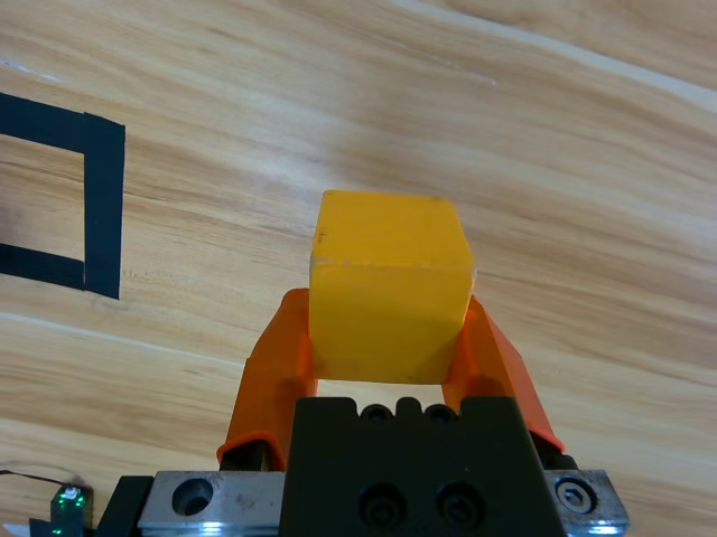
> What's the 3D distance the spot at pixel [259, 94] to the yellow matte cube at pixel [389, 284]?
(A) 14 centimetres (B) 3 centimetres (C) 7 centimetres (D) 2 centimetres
A
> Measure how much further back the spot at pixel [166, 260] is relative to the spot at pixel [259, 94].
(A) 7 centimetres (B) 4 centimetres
B
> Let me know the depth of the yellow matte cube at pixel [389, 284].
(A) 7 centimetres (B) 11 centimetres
B
